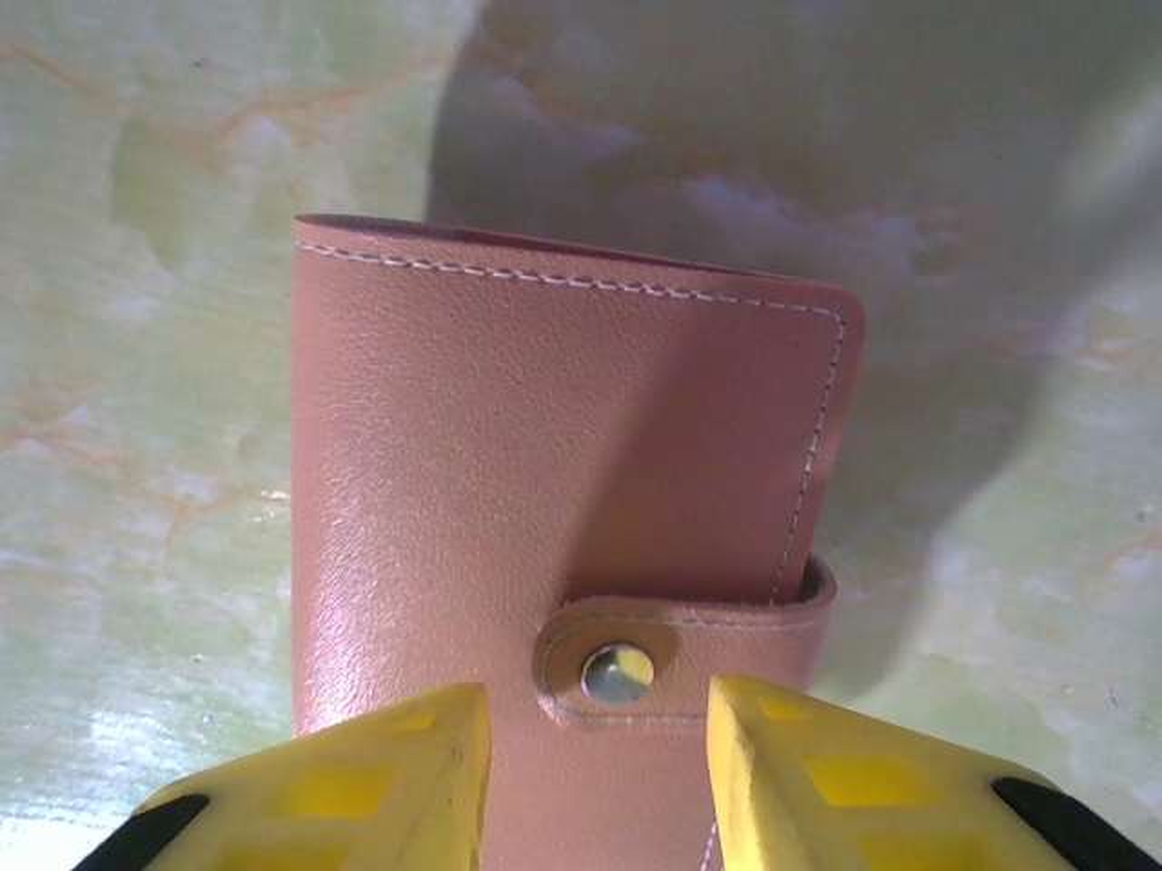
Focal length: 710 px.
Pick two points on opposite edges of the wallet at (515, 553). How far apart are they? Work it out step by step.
True size ≈ 7.6 cm
Edges: (293, 529), (834, 589)
Size in pixels = √((834 − 293)² + (589 − 529)²) = 544 px
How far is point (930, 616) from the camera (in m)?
0.122
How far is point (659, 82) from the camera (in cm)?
9.6
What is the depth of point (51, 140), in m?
0.100
